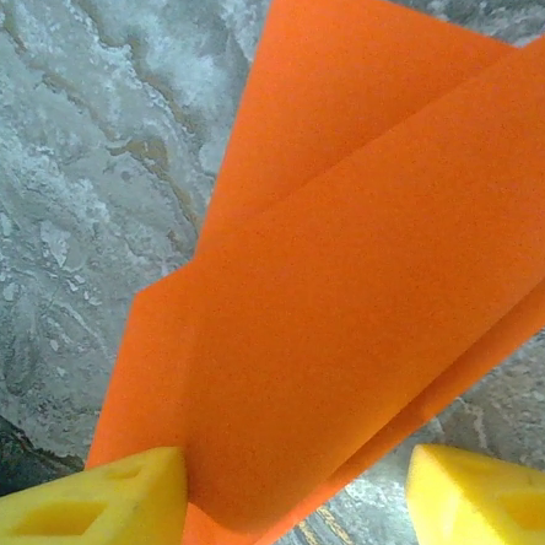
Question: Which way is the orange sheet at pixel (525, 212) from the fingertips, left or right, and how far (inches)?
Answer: 1.4 inches right.

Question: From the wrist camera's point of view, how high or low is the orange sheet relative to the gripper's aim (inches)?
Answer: 2.0 inches up.

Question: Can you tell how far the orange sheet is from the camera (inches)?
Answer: Approx. 2.9 inches.

